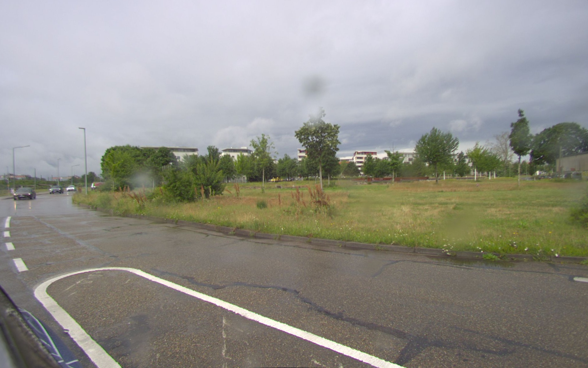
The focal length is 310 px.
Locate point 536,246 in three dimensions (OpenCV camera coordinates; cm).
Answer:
(481, 121, 595)

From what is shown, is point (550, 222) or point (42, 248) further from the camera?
point (550, 222)

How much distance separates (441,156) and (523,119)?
1290cm

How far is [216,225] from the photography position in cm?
1056

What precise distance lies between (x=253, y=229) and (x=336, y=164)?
119 ft

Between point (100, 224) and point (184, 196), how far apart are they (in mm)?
5700

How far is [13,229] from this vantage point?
1106 cm

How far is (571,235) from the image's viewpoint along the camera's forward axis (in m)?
6.88

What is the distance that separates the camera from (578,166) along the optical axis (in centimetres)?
7395

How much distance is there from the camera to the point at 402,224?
9.15 m

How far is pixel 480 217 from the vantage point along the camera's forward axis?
975cm

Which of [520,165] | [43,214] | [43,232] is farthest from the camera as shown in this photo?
[520,165]

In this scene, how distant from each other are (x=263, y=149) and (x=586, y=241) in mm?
25676

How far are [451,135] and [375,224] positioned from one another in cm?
3533

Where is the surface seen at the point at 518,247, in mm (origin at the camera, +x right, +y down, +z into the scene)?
(4517, 1222, 6015)

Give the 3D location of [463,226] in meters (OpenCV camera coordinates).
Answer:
(4.76, 1.15, 8.35)

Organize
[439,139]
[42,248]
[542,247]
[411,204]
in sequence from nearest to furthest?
[542,247] < [42,248] < [411,204] < [439,139]

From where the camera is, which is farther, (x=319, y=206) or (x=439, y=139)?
(x=439, y=139)

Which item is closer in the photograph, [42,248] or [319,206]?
[42,248]

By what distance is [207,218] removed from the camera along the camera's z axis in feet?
38.7

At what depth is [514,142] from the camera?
25778 millimetres

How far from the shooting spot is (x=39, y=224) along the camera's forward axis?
12.8 meters

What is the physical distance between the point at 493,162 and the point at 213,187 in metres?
67.2
